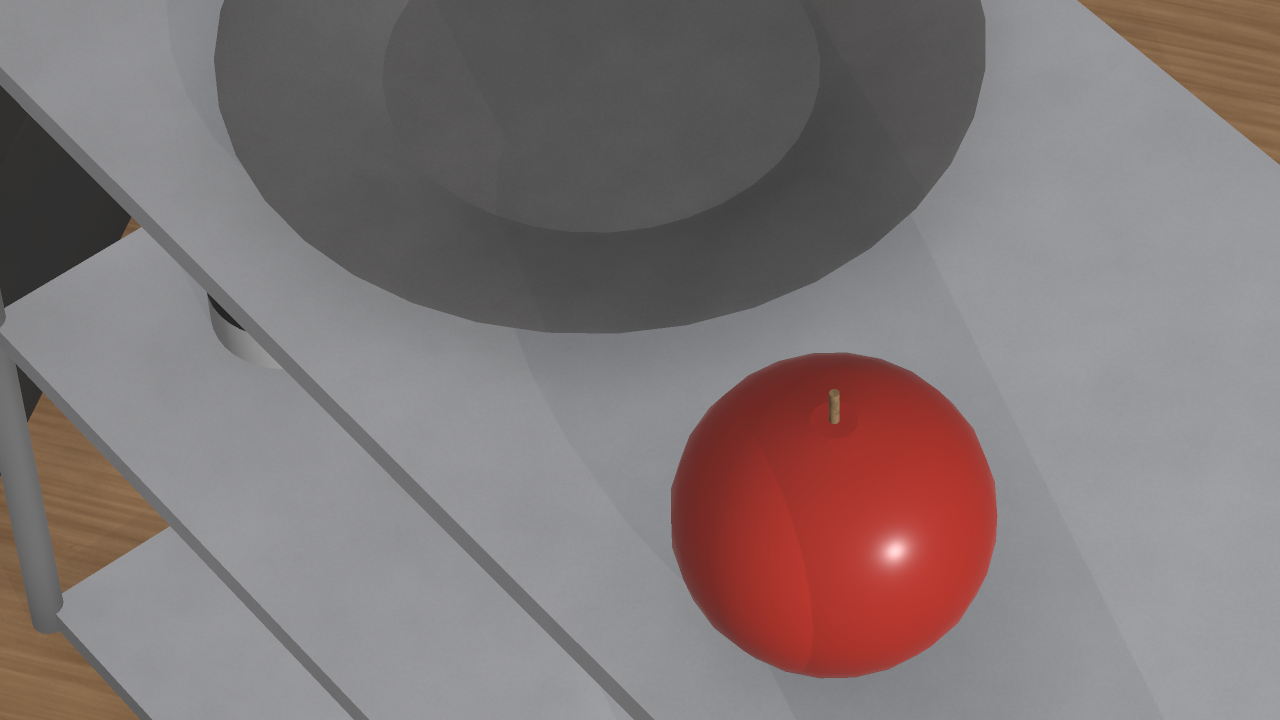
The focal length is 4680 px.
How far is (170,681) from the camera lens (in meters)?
1.520

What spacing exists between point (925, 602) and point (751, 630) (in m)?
0.042

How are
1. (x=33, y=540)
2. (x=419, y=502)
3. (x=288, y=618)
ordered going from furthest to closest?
(x=33, y=540) → (x=288, y=618) → (x=419, y=502)

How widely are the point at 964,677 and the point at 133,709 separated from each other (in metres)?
0.443

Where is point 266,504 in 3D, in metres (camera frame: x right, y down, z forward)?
(-0.110, 0.043, 1.381)

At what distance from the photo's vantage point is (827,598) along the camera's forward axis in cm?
110.7

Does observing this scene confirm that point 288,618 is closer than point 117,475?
Yes

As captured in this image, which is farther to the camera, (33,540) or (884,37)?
(33,540)

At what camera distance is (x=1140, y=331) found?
122.5cm

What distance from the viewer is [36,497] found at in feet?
4.899

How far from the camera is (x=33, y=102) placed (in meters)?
1.290

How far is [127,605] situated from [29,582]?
0.035 m

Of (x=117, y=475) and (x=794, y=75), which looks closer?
(x=794, y=75)

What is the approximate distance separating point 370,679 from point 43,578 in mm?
219

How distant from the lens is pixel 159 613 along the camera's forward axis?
1538 millimetres

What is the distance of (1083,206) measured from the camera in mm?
1254

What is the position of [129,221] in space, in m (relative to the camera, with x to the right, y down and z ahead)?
(-0.181, -0.049, 1.661)

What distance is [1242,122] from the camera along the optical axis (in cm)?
167.8

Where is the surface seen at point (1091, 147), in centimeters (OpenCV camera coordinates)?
(12.2, -5.8, 126.7)

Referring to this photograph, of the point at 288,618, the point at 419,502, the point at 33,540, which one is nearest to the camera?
the point at 419,502

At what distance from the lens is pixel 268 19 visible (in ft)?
4.224

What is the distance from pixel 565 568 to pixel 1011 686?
117 millimetres

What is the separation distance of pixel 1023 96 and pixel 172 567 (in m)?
0.401
